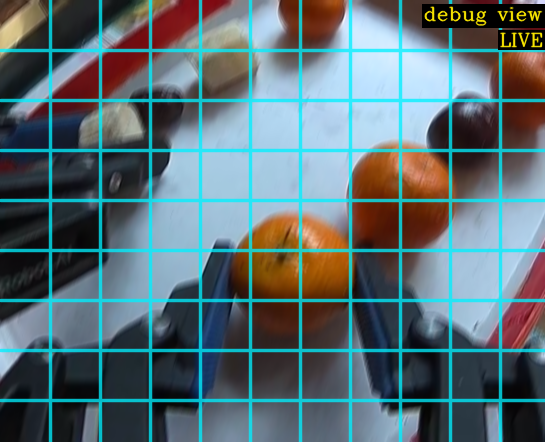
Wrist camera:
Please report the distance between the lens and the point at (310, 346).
128 millimeters.
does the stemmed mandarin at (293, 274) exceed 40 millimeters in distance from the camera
Yes.
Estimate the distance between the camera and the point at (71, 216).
81 millimeters.
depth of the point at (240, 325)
134 millimeters.
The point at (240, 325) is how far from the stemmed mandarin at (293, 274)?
45 millimeters.
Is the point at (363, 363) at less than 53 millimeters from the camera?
No.
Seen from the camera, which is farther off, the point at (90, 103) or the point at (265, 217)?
The point at (90, 103).
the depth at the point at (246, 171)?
159 millimeters.
